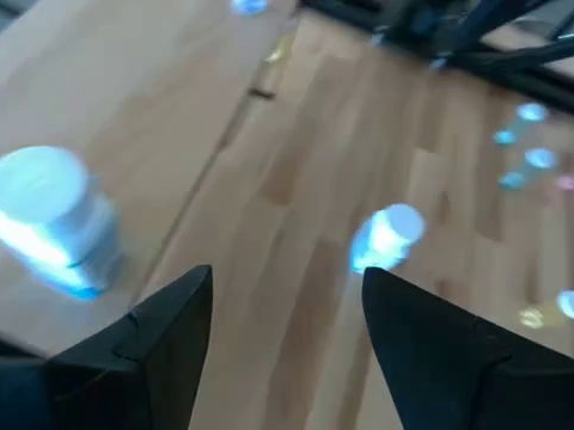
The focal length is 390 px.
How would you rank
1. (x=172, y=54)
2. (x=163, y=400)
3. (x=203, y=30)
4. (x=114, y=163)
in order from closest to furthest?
(x=163, y=400)
(x=114, y=163)
(x=172, y=54)
(x=203, y=30)

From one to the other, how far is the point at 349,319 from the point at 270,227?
128 millimetres

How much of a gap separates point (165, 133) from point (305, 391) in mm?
261

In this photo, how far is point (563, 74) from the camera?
67.2cm

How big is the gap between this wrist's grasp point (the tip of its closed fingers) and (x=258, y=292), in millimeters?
292

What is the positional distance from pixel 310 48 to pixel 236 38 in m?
0.281

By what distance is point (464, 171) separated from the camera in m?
0.544

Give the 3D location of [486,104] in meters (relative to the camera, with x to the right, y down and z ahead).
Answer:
(0.310, -0.173, 0.626)

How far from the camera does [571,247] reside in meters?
0.521

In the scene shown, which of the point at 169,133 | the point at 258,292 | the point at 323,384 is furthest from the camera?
the point at 258,292

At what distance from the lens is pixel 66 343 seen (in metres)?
0.198

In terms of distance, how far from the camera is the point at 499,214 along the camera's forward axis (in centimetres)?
52.0

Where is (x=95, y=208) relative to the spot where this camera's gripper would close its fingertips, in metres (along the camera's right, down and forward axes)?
(-0.088, -0.023, 0.057)

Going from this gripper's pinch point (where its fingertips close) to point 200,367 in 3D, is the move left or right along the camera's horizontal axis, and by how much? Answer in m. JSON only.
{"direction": "left", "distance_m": 0.023}

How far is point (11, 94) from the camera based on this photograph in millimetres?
264

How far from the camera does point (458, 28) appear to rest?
618mm

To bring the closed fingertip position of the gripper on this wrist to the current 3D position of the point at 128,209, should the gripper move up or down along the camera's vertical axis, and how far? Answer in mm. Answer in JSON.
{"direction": "up", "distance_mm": 24}

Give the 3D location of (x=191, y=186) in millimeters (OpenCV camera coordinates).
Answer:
(-66, -19, 263)

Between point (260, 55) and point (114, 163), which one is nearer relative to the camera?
point (114, 163)

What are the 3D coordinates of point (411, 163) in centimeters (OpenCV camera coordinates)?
(16.5, -6.9, 52.9)

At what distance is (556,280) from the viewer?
0.490 meters

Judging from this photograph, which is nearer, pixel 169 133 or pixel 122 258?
pixel 122 258

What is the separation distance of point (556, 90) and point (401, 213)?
47.8 centimetres

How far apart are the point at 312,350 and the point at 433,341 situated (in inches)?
12.70

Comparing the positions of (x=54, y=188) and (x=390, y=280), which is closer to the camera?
(x=390, y=280)

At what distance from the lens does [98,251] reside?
0.175m
